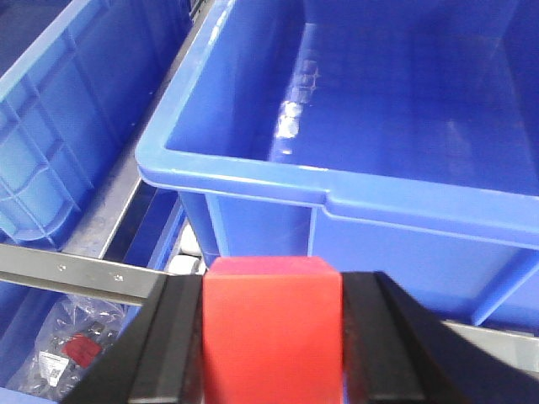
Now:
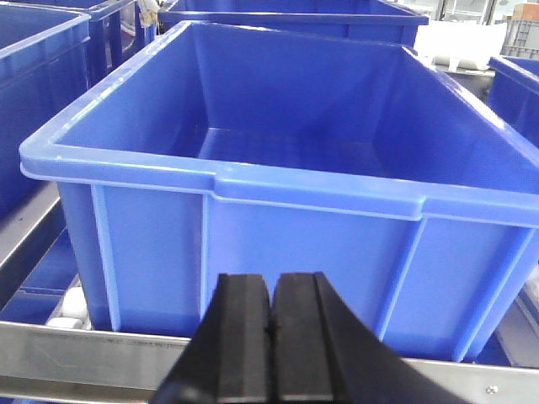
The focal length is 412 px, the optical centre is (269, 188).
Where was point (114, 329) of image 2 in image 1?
hidden
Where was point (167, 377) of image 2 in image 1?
on the gripper
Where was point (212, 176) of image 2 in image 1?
[324, 193]
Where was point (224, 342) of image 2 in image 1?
on the gripper
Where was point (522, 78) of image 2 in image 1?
out of view
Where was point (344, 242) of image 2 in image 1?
[460, 246]
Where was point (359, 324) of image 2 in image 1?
on the gripper
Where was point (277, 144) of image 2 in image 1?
[383, 44]
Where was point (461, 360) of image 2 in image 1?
out of view
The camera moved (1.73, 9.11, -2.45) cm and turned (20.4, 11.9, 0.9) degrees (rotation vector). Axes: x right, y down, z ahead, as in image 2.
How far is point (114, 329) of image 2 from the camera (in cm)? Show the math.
In image 1: hidden, so can't triangulate
Depth ≈ 31.6 cm
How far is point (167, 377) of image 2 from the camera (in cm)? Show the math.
In image 1: it moves with the camera, so can't triangulate
Depth ≈ 7.3 cm
